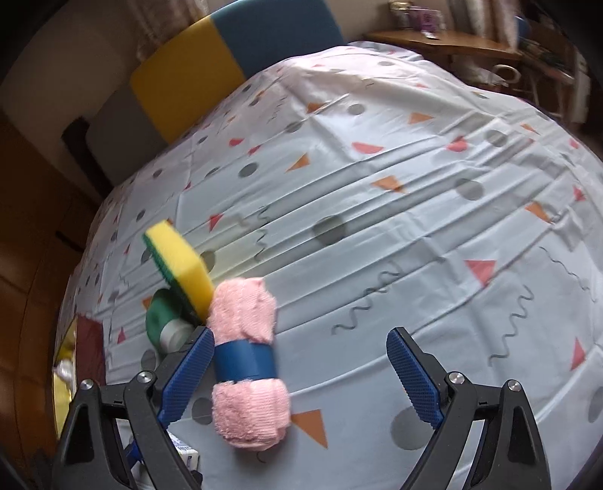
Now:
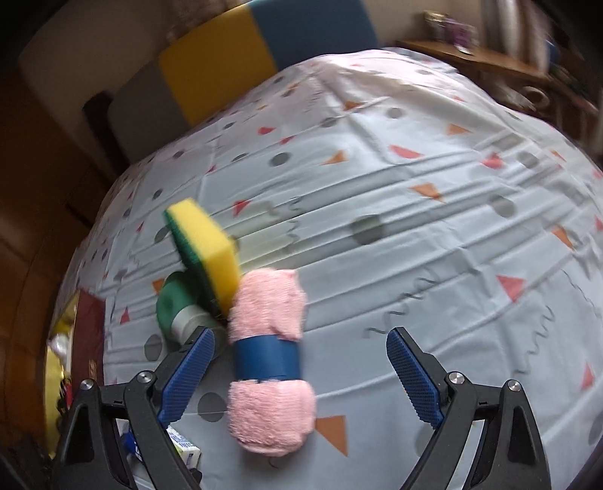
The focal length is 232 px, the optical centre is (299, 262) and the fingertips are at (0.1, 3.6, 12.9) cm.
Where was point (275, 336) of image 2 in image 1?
[246, 340]
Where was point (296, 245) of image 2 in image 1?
[265, 253]
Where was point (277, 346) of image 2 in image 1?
[250, 349]
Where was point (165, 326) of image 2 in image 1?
[154, 341]
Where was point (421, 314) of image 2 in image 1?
[387, 307]
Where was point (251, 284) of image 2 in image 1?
[222, 294]
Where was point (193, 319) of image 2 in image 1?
[178, 332]
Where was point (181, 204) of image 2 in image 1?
[157, 227]
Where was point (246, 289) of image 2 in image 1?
[218, 299]
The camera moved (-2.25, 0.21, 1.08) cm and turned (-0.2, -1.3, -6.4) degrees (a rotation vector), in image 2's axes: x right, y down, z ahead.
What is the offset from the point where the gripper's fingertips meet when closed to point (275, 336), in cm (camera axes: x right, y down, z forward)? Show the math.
Match in image 1: (246, 340)
Lens distortion: small
Without the rotation = (246, 340) rotated by (0.2, 1.3, 6.4) degrees = (243, 333)
Parallax in x = 243 - 275 = -32 px
Pixels from centre = 243 - 299 = -56 px
Depth = (focal length * move right - pixels from centre * move ahead) / parallax = (232 * (-2.25) - (-56) * 1.08) / (-32) = (-522 - (-60.48)) / (-32) = -461.52 / (-32) = 14.4 cm
Right of the camera ≈ -1.6 cm
Down from the camera ≈ 4.8 cm
Offset = (right, down, depth) - fingertips = (-1.6, 4.8, 14.4) - (0.1, 3.6, 12.9) = (-1.7, 1.2, 1.5) cm
If I closed now, would that point be between the fingertips? maybe
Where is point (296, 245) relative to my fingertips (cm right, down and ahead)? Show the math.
Match in image 1: (265, 253)
Lens distortion: small
Without the rotation = (265, 253) rotated by (0.2, 1.3, 6.4) degrees = (272, 249)
Parallax in x = 272 - 296 = -24 px
Pixels from centre = 272 - 299 = -27 px
Depth = (focal length * move right - pixels from centre * move ahead) / parallax = (232 * (-2.25) - (-27) * 1.08) / (-24) = (-522 - (-29.16)) / (-24) = -492.84 / (-24) = 20.5 cm
Right of the camera = (x - centre x) * depth / focal length = (296 - 299) * 20.5 / 232 = -0.3 cm
Down from the camera = (y - centre y) * depth / focal length = (245 - 262) * 20.5 / 232 = -1.5 cm
Offset = (right, down, depth) - fingertips = (-0.3, -1.5, 20.5) - (0.1, 3.6, 12.9) = (-0.4, -5.1, 7.6) cm
If I closed now, would that point be between the fingertips? no
